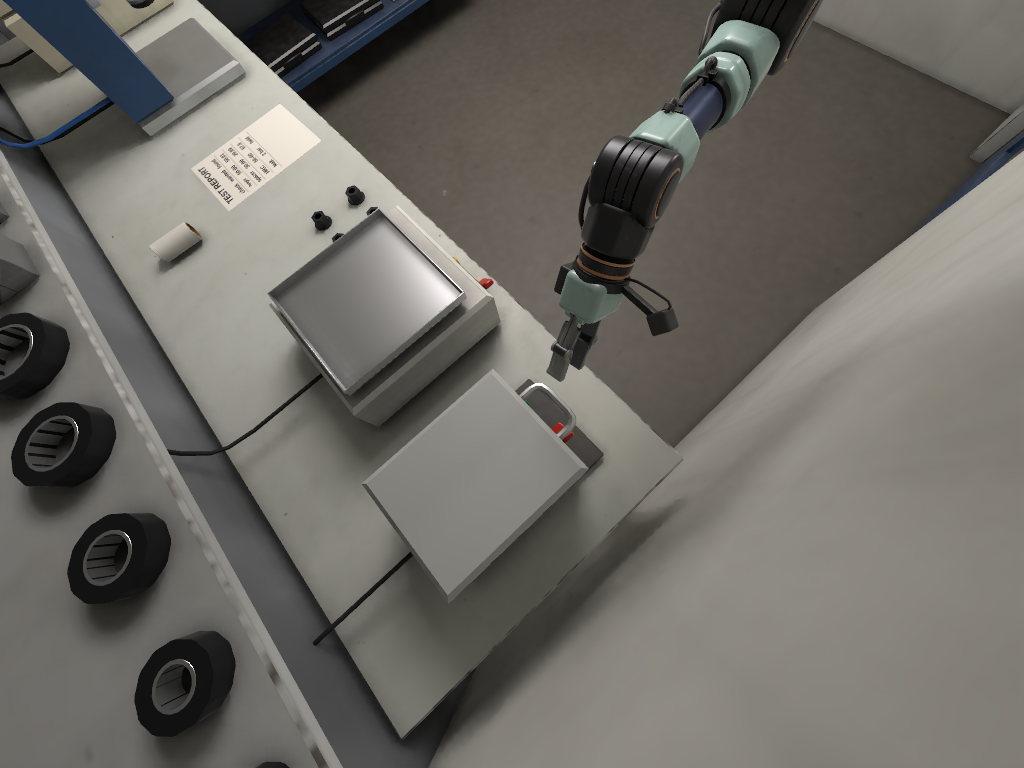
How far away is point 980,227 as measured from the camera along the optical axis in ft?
2.199

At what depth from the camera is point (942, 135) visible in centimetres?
184.1

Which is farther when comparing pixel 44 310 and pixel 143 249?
pixel 143 249

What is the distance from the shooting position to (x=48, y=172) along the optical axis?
42.92 inches

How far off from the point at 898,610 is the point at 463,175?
2.278 metres

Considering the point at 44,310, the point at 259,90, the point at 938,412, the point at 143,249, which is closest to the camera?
the point at 938,412

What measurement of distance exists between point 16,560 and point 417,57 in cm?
298.6

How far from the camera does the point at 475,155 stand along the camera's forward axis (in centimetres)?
210.1

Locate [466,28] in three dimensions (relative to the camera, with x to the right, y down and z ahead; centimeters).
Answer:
(-28.2, -220.3, 241.5)

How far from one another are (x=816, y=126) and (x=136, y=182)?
2.766 meters

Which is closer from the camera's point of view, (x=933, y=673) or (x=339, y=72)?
(x=933, y=673)

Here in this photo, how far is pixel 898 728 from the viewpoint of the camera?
15.9 cm

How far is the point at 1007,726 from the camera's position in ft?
0.441

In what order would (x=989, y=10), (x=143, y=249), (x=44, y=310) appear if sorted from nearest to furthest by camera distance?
(x=44, y=310) < (x=143, y=249) < (x=989, y=10)

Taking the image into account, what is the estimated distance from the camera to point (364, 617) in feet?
2.191

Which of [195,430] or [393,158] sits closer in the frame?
[195,430]

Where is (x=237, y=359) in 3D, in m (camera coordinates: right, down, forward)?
(-0.597, -0.053, 0.847)

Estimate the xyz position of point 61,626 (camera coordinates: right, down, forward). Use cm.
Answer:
(-32.7, 17.6, 28.3)

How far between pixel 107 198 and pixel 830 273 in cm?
254.8

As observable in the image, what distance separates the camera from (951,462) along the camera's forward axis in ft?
0.855

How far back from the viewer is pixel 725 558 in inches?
16.00

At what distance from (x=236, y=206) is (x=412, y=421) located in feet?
2.471

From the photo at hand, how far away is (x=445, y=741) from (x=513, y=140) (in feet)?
7.904
